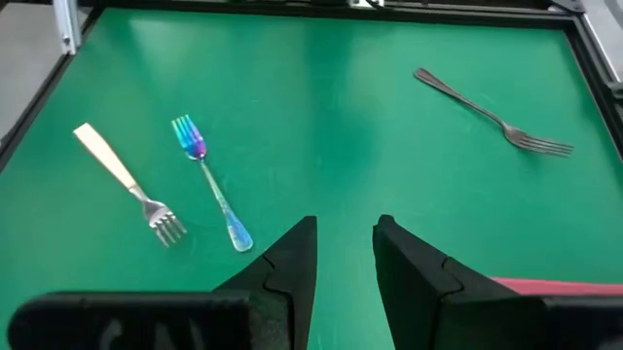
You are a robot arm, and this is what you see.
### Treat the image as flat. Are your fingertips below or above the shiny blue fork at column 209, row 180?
below

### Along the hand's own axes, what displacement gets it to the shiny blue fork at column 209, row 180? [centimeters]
left 13.0 cm, down 7.2 cm, forward 23.5 cm

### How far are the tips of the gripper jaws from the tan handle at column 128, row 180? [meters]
0.325 m

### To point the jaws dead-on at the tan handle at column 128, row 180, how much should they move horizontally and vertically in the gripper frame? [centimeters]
left 22.0 cm, down 7.0 cm

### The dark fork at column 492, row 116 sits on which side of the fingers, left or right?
right

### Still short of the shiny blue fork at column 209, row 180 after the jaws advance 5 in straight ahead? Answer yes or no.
yes

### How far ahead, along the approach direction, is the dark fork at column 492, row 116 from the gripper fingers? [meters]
0.307 m

